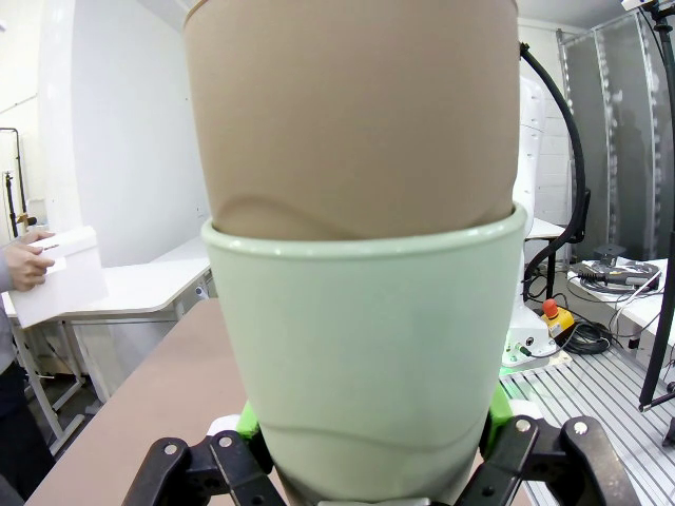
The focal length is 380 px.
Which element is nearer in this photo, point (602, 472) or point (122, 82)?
point (602, 472)

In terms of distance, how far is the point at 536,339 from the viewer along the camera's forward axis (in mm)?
812

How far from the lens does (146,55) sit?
2.289 m

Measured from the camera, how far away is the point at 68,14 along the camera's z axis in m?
1.360

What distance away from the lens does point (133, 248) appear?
219.1 cm

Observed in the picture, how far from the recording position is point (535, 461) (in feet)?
0.276

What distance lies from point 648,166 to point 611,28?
4.267 ft

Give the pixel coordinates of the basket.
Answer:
(61, 279)

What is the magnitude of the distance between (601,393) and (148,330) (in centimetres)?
224.1

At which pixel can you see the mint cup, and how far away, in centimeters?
(369, 348), 7.2 centimeters

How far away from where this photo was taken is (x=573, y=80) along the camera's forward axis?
3.146m

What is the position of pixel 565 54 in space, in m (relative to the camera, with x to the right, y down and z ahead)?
(2.412, -2.206, 3.150)

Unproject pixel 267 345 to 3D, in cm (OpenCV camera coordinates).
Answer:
(-1.5, 1.8, 7.8)

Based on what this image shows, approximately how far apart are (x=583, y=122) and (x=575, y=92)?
0.349 meters

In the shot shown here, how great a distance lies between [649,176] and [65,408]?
181.70 inches

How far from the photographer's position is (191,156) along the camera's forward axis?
3.248m

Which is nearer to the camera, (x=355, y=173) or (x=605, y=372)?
(x=355, y=173)

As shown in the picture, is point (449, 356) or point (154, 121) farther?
point (154, 121)

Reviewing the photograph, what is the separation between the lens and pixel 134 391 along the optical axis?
578 mm
